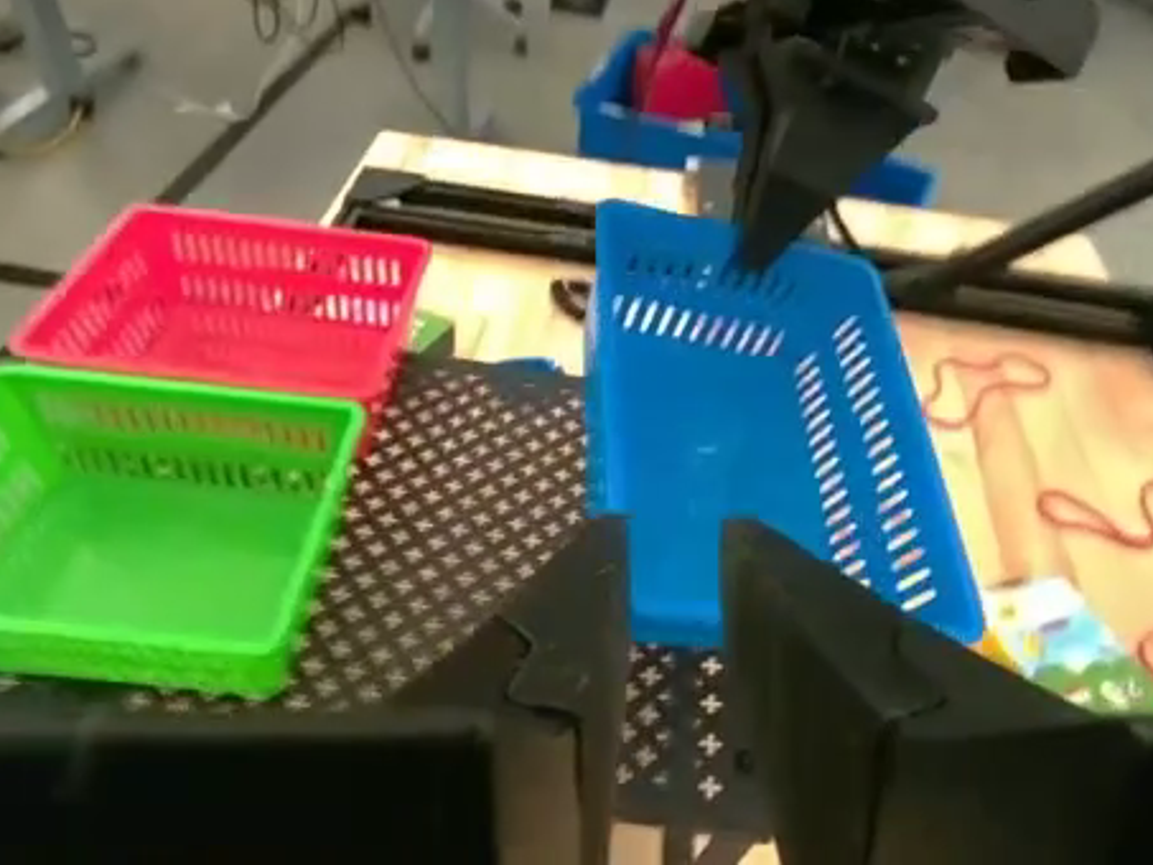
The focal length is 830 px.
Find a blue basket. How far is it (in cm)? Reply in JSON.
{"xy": [752, 395], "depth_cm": 32.5}
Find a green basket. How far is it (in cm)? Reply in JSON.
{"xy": [90, 535], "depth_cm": 33.9}
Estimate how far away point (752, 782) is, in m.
0.297
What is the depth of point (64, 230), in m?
2.025
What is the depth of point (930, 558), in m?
0.247
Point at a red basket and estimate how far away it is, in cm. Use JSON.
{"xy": [207, 296], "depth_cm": 43.2}
